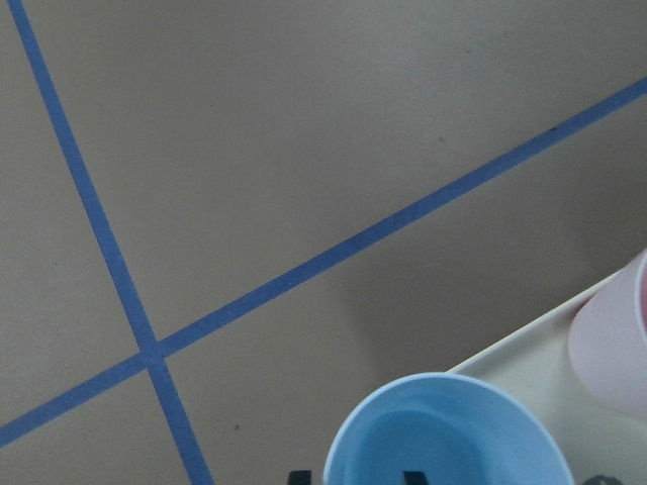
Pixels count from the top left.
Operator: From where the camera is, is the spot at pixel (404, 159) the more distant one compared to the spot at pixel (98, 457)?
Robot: yep
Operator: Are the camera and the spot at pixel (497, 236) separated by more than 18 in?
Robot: nope
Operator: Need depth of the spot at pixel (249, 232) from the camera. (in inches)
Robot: 10.7 in
